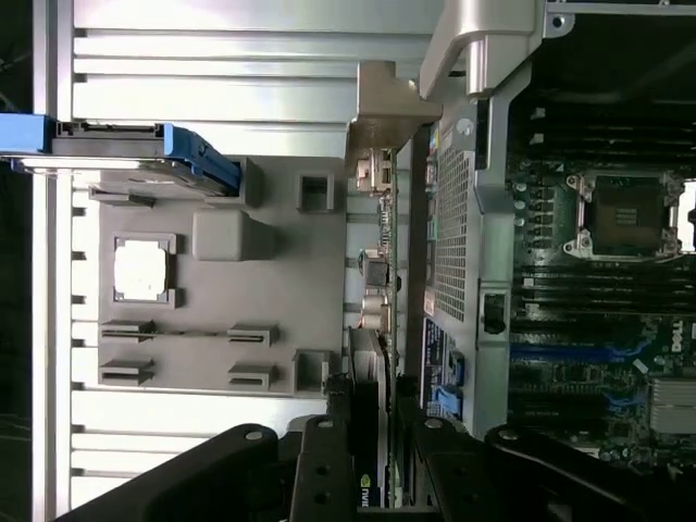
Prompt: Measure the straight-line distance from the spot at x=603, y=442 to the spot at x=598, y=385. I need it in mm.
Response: 48 millimeters

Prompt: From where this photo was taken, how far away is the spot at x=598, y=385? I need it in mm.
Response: 360 millimeters

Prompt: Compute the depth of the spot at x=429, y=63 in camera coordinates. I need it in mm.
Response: 286 millimeters

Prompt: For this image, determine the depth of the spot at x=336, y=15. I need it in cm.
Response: 37.1 centimeters

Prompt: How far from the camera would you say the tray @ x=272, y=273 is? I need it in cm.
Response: 37.5 centimeters

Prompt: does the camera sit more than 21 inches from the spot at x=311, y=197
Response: no

